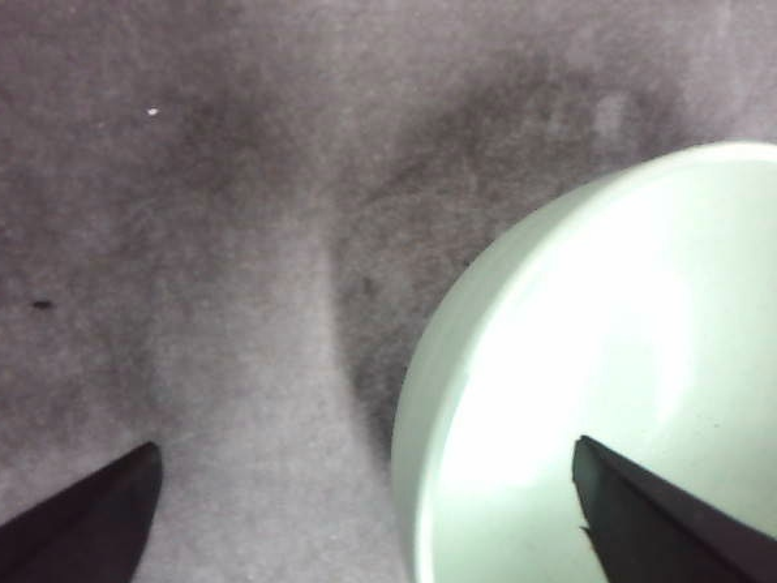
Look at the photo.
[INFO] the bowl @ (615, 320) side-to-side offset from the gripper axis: 2.8 inches to the right
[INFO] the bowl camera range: 6.9 inches
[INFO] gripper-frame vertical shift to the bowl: 0.3 inches up
